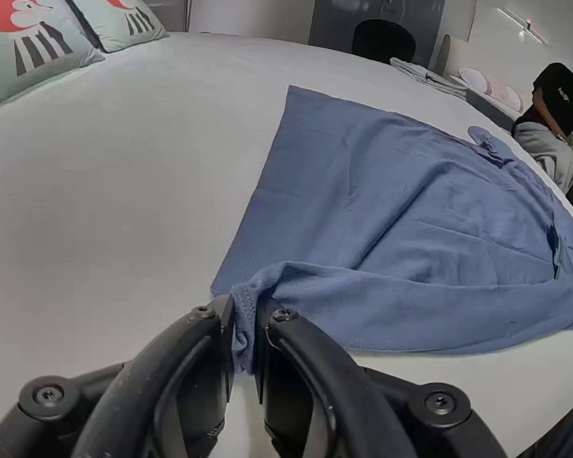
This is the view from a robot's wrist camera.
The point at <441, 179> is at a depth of 296 millimeters.
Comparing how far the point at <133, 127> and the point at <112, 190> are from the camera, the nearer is the point at <112, 190>.
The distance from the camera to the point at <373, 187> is 256 millimeters.
